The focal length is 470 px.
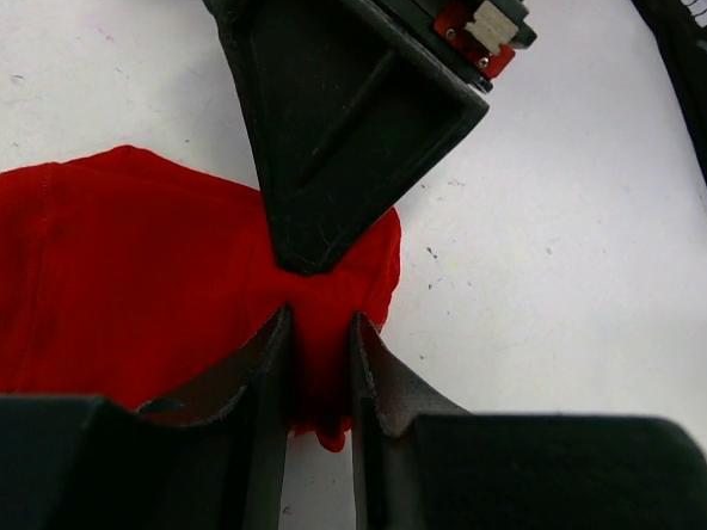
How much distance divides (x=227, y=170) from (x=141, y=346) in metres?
0.075

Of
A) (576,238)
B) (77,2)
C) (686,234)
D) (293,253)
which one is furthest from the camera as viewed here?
(686,234)

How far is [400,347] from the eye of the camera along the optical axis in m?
0.183

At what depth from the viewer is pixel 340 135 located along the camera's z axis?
4.69 inches

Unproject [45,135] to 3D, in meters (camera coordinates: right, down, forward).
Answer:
(-0.102, -0.043, 0.151)

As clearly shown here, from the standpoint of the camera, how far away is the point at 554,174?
0.270 metres

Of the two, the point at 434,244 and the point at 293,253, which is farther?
the point at 434,244

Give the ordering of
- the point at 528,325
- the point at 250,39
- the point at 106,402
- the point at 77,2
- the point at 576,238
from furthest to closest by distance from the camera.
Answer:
the point at 576,238 → the point at 528,325 → the point at 77,2 → the point at 250,39 → the point at 106,402

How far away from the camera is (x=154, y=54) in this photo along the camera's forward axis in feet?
0.594

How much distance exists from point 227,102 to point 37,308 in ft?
0.350

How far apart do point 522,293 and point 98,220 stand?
18.2 centimetres

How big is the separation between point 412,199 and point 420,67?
11.2cm

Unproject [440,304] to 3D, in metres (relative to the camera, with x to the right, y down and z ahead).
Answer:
(0.037, 0.017, 0.200)

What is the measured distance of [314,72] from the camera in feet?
0.375

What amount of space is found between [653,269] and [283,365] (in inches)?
10.62

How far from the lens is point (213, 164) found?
176mm

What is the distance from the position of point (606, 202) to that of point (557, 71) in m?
0.098

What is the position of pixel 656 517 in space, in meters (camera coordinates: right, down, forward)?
(0.020, 0.016, 0.031)

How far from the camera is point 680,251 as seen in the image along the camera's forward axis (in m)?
0.302

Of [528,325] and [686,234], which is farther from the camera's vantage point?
[686,234]

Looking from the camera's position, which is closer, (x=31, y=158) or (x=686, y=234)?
(x=31, y=158)

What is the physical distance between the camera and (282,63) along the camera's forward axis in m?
0.116

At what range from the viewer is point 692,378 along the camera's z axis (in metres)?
0.260
